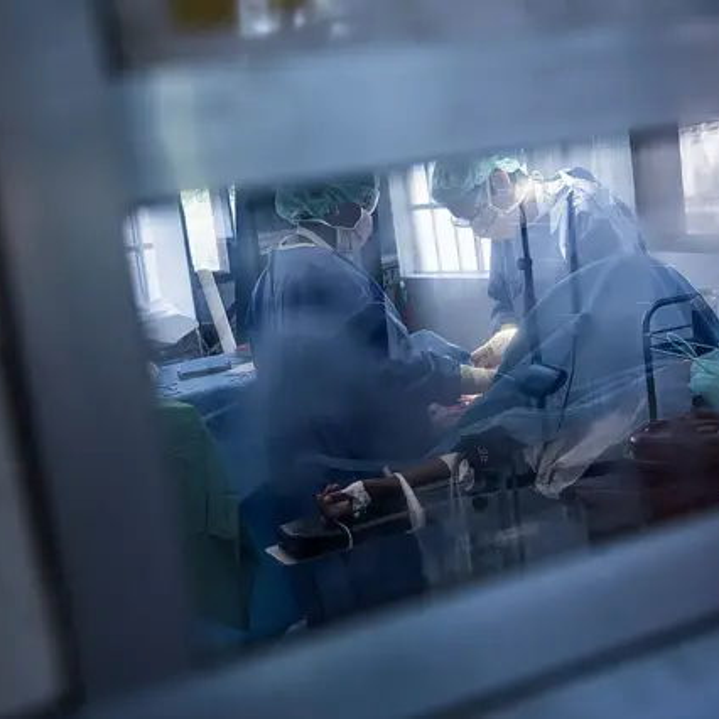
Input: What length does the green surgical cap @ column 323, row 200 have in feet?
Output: 0.8
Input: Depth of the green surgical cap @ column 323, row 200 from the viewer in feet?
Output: 12.6
